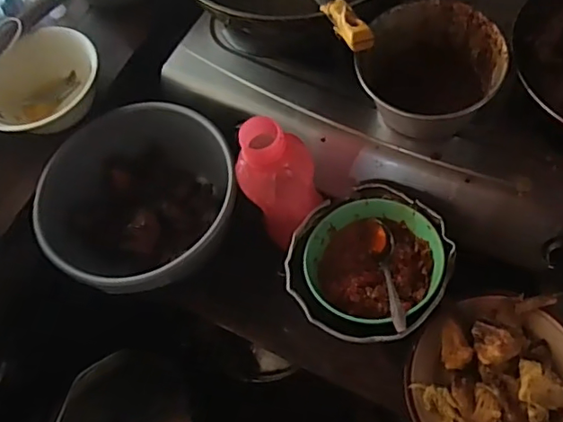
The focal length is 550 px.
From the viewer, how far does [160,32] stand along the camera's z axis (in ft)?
2.694

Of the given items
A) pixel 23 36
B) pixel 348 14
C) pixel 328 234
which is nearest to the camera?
pixel 348 14

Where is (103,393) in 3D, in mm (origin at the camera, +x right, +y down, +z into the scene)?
(-394, 416, 1331)

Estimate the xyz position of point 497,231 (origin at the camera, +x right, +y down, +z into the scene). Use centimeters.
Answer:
(25.5, 2.4, 61.7)

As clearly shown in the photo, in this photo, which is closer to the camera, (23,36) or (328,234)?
(328,234)

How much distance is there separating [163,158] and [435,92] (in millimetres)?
383

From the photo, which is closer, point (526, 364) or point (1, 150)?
point (526, 364)

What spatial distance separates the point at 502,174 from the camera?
62.4 cm

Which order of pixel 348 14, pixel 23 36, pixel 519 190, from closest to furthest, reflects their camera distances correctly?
pixel 348 14 < pixel 519 190 < pixel 23 36

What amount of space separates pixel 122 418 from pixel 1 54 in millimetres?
820

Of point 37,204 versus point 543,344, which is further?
point 37,204

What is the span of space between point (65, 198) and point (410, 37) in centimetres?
48.7

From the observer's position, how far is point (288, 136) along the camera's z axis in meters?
0.568

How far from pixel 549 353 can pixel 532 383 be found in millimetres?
73

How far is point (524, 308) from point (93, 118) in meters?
0.592

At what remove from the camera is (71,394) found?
52.32 inches

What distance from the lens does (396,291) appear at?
23.88 inches

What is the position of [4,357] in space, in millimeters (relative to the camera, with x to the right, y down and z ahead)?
(-634, 342, 1395)

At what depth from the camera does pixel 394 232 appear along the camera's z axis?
0.663 m

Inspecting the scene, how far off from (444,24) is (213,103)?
0.310 metres

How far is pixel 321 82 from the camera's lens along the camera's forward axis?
70.0cm

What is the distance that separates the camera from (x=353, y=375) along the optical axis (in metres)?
0.668

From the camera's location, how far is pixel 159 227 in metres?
0.741
